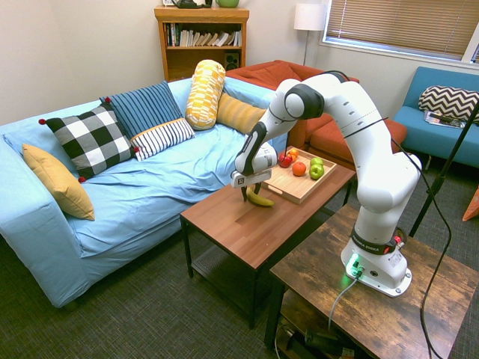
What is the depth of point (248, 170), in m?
1.146
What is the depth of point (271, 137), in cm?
105.2
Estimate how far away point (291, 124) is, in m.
1.025
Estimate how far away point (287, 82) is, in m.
0.951
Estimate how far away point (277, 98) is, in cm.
98.6
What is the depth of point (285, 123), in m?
1.013
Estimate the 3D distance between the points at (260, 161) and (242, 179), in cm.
19.9
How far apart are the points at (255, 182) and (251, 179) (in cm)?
3.0
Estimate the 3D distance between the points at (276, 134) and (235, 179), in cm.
34.2
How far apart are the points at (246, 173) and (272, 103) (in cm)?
28.6
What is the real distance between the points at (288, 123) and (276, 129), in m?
0.045
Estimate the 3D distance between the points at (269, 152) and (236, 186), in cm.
24.3
